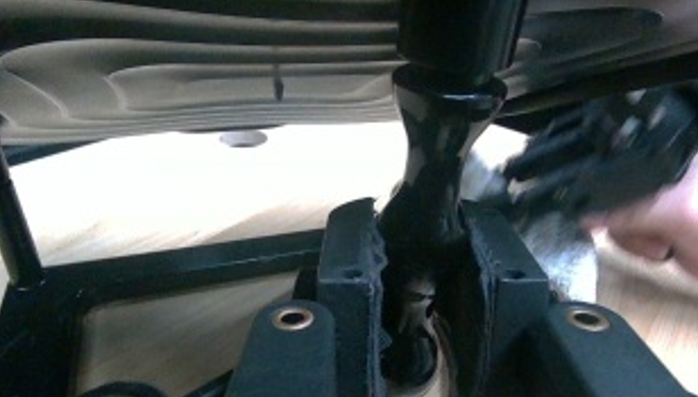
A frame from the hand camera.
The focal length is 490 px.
Can you tell how far point (676, 336) is from the camera?
a) 272.9 centimeters
b) 62.9 centimeters
c) 131.1 centimeters
d) 30.2 centimeters
d
Can you tell how far point (304, 128) is from the camera?
a) 89.7 centimeters
b) 34.3 centimeters
c) 55.5 centimeters
c
camera to point (531, 200) distance pls
a) 28.5 centimeters
b) 41.3 centimeters
a
Please compute the straight-line distance between point (474, 386) and point (531, 200).
a) 2.6 centimeters
b) 10.9 centimeters
c) 5.3 centimeters
d) 22.3 centimeters
d
